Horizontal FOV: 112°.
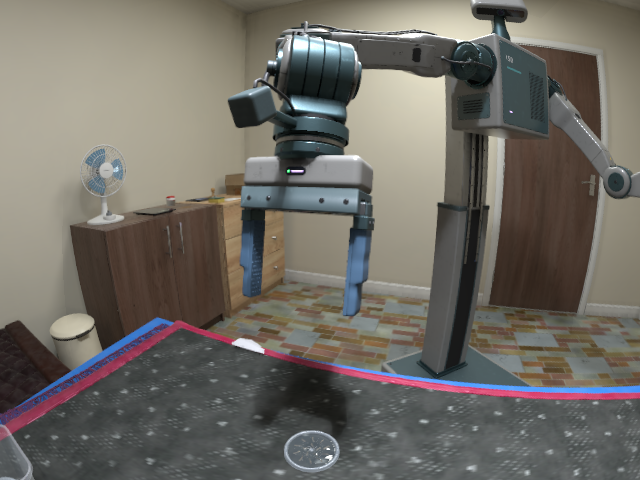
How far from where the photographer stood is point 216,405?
436mm

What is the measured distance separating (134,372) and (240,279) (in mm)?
1755

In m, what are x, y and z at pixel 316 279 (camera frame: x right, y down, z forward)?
(-0.030, 0.341, 2.818)

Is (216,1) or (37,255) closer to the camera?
(37,255)

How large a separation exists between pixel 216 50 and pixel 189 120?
0.686m

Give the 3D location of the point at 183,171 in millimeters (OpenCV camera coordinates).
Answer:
(-979, -491, 2180)

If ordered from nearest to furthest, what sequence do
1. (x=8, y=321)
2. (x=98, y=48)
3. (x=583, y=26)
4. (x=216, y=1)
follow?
(x=8, y=321) < (x=98, y=48) < (x=583, y=26) < (x=216, y=1)

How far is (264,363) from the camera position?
0.554 m

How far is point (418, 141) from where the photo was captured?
2.246 metres

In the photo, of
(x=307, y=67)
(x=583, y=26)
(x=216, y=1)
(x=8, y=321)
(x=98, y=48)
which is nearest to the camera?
(x=307, y=67)

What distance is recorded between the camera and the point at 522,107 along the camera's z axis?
74.6 centimetres

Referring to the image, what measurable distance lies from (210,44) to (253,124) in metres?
2.605

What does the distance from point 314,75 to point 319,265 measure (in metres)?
2.560

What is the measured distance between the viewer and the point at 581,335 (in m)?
1.693

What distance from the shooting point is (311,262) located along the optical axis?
281.6 cm

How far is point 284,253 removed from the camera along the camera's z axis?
2802 mm

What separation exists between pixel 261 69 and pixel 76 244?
2080 millimetres

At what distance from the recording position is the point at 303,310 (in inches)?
91.80

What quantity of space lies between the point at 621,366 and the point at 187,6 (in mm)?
3801

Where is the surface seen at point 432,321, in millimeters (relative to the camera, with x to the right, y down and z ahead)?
(423, 306, 1159)

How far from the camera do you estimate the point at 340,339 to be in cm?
193.4

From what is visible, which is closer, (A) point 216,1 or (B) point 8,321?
(B) point 8,321

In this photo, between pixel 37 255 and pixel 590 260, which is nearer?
pixel 37 255
